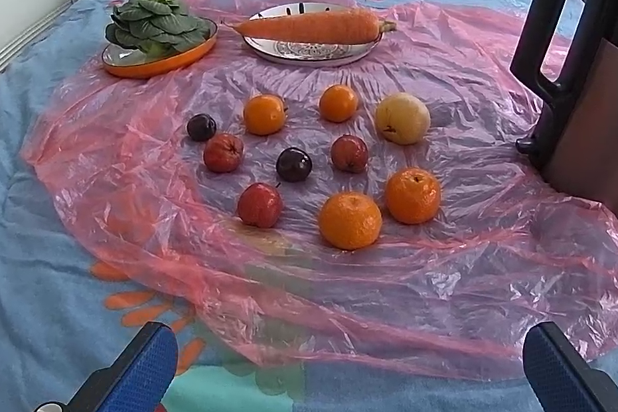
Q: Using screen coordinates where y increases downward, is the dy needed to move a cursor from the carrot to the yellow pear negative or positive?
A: Positive.
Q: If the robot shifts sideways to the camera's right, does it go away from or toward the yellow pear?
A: Toward.
